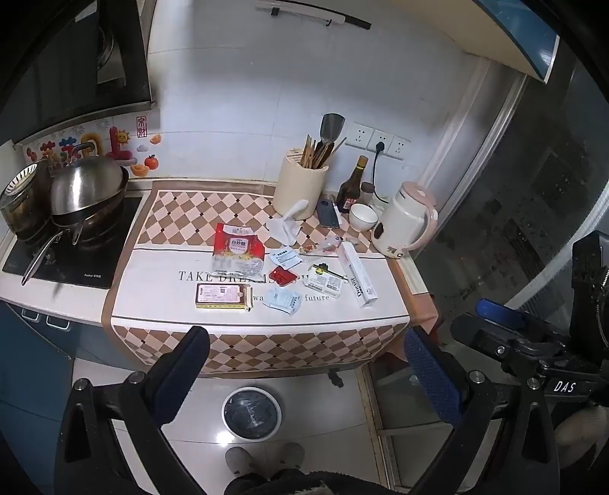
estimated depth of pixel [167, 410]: 6 cm
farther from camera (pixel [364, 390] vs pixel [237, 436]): pixel [364, 390]
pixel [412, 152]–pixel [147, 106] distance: 98 cm
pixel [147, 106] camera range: 45 cm
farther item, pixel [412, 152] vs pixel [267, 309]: pixel [412, 152]
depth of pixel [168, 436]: 75 cm
